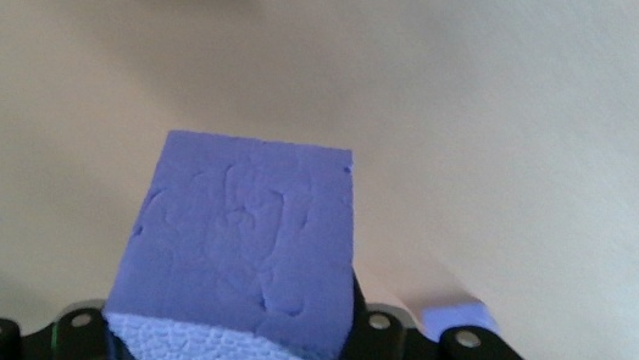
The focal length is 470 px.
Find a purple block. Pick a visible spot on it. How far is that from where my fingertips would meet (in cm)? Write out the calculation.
Where the fingertips would meet: at (244, 291), depth ≈ 16.4 cm
Purple block: at (239, 247), depth ≈ 12.0 cm
Ahead = object depth − fingertip depth = 12.0 − 16.4 = -4.4 cm
Right of the fingertips ≈ 0.1 cm
Down from the fingertips ≈ -2.8 cm
Distance = √(ahead² + right² + down²) = √((-4.4)² + 0.1² + (-2.8)²) = 5.2 cm
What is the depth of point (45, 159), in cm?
35.9
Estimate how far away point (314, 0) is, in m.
0.23
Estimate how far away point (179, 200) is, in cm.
13.0
